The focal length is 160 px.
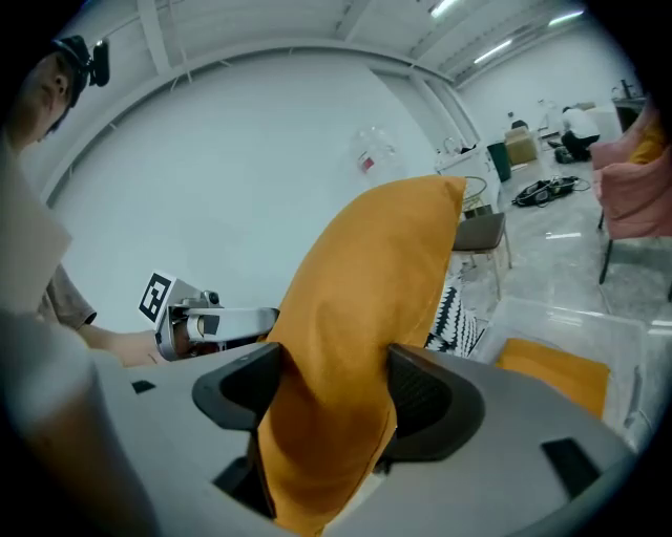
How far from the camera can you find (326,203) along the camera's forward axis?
1.018 meters

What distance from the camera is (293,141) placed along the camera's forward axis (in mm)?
934

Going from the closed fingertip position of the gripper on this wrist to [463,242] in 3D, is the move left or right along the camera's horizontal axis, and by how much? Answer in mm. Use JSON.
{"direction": "right", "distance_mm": 766}

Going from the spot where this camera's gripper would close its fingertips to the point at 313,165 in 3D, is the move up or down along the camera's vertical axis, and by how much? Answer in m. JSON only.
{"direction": "up", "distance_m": 0.753}

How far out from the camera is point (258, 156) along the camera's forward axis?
2.800ft

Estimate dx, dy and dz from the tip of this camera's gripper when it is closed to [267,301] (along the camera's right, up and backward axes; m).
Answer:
(-0.380, -0.153, -0.766)

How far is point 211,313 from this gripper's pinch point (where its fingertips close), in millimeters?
111

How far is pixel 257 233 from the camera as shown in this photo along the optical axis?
862 mm

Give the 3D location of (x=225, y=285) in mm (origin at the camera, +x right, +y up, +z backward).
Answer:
(-609, -111, -788)

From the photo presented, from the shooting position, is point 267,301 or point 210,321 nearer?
point 210,321

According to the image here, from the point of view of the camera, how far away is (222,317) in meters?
0.128

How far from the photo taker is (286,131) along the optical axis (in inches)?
35.94

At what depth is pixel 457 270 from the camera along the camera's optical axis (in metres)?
1.119

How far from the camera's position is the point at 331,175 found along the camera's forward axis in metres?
1.035

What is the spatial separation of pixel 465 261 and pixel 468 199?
58.3 cm

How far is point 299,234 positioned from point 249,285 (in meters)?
0.426

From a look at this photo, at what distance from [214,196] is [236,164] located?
0.252 m

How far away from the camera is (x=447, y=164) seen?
4.536ft

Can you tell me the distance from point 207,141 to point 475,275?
2177mm

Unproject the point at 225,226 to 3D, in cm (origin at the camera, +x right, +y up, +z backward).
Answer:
(-62.0, 23.0, -79.2)

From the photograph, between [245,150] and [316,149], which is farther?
[316,149]

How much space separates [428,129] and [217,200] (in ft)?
8.880

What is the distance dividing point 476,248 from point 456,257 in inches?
19.73

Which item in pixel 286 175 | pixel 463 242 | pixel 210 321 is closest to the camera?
pixel 210 321

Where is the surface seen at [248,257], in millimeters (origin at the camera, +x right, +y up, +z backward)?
(-487, 49, -841)

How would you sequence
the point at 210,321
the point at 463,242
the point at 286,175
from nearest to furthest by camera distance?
the point at 210,321
the point at 463,242
the point at 286,175
